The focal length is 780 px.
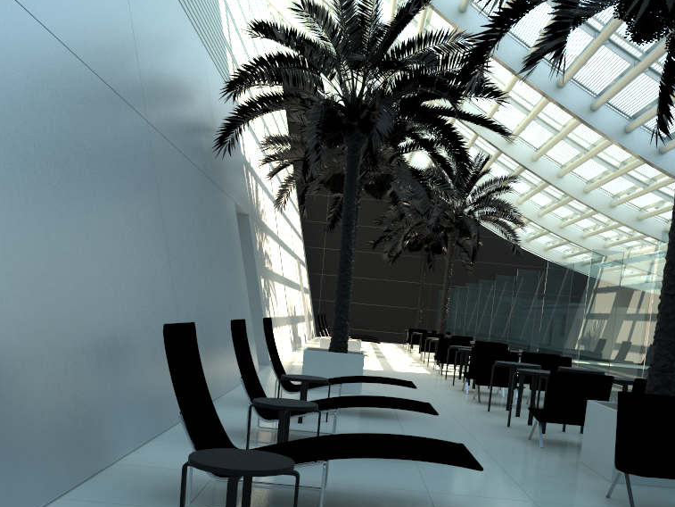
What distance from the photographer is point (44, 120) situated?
19.0ft

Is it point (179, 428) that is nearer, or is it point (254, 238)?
point (179, 428)

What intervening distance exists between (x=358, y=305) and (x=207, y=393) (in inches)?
1274

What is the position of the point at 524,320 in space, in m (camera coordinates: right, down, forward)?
(4.37, 1.56, 18.17)

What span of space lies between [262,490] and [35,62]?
11.2 ft

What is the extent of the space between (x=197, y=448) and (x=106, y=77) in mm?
4289

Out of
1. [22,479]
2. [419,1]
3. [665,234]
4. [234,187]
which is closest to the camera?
[22,479]

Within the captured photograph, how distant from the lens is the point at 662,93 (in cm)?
939

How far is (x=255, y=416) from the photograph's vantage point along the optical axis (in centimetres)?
903

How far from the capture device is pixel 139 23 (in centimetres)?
951

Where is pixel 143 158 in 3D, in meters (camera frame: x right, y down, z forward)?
(-2.05, -0.97, 8.54)

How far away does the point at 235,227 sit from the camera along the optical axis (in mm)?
14911

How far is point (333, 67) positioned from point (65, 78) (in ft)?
22.2

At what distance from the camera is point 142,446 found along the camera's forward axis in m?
6.61

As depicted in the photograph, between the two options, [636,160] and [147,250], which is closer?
[147,250]

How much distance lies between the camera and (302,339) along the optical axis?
28.1 m

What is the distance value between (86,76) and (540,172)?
796 inches

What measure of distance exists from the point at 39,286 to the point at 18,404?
3.08 ft

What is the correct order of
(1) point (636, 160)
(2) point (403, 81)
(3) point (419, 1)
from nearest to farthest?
(3) point (419, 1)
(2) point (403, 81)
(1) point (636, 160)

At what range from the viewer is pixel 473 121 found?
13357 millimetres

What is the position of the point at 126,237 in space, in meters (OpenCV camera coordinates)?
(-1.95, -0.13, 7.34)

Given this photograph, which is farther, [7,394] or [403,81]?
[403,81]

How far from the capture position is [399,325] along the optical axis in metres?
37.7
